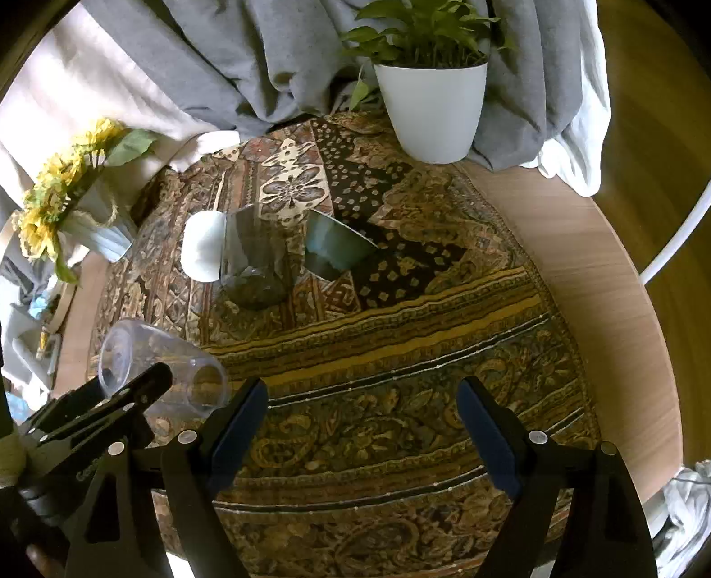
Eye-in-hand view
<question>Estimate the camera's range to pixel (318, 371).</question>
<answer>23.5 centimeters.</answer>
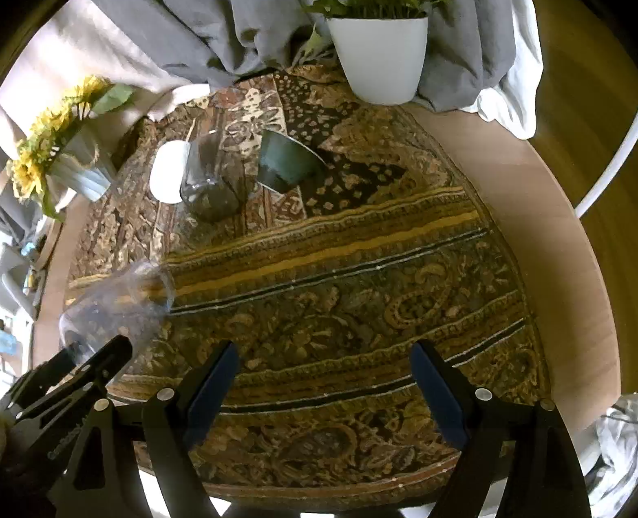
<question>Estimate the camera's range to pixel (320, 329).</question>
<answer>19.5 centimeters.</answer>
